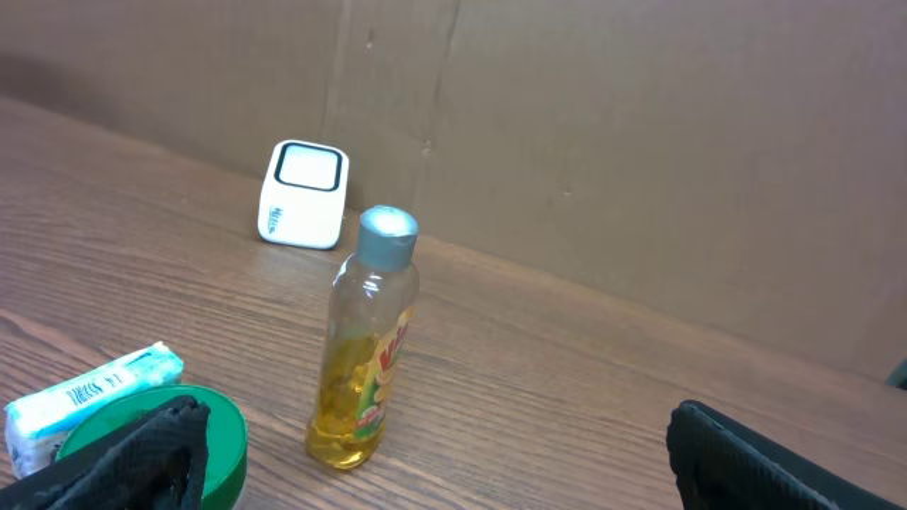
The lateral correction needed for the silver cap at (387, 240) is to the left.
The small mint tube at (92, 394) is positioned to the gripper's left.
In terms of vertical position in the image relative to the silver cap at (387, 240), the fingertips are further down.
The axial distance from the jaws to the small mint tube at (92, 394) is 11 centimetres.
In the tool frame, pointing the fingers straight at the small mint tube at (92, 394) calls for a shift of 18 centimetres left and 9 centimetres down.
